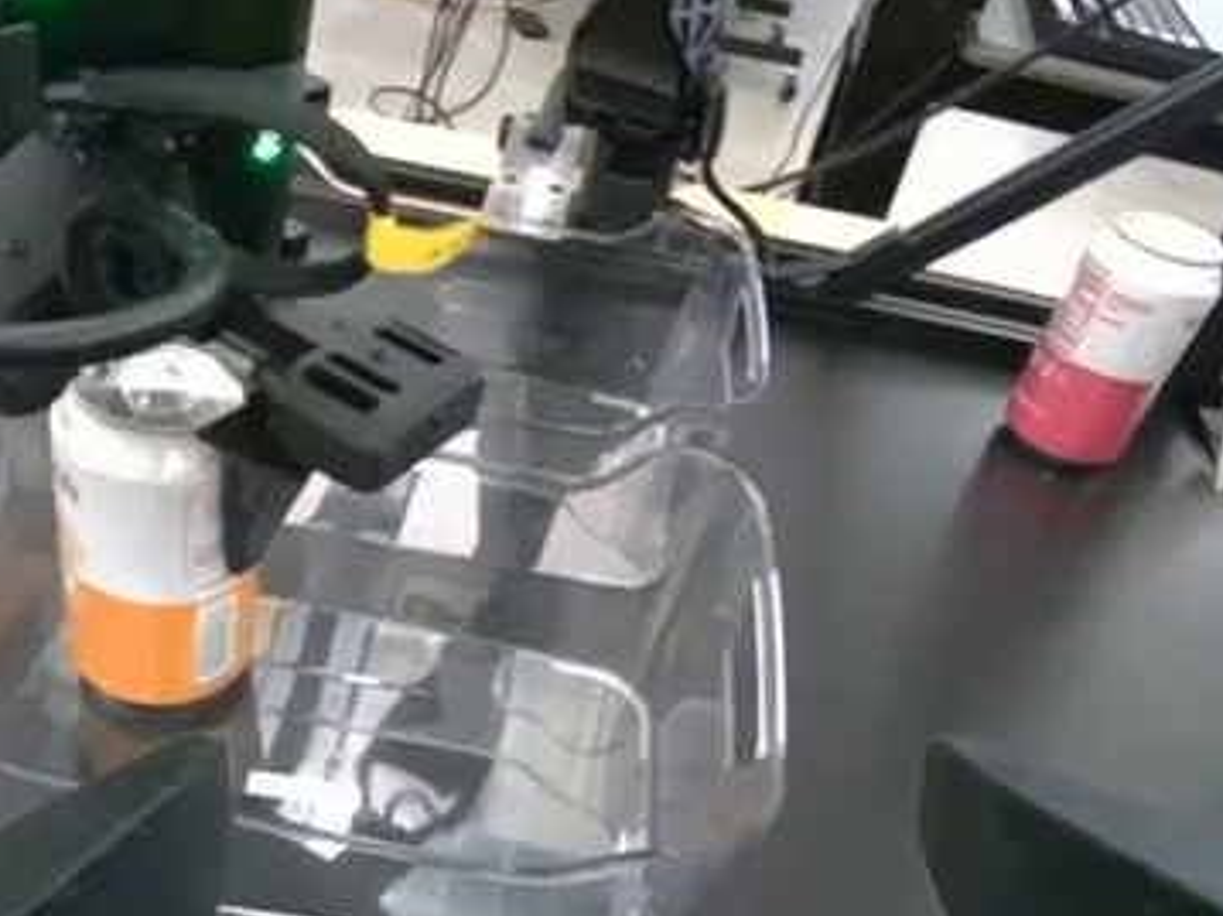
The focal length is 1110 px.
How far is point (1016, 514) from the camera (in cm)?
58.7
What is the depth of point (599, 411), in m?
0.59
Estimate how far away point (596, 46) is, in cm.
60.2
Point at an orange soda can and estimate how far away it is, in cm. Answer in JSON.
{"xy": [155, 551], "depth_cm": 34.1}
